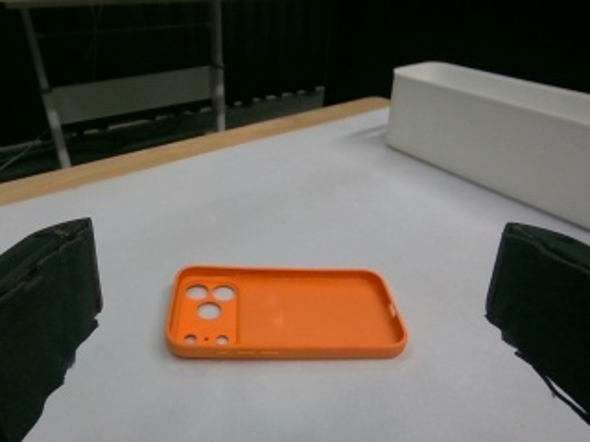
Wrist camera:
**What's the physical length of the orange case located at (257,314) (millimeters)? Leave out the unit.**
154

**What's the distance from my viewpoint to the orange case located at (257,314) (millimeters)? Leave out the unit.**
274

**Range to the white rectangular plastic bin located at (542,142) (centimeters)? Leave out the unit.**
37

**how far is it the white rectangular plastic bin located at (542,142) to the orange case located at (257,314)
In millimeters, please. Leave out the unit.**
314

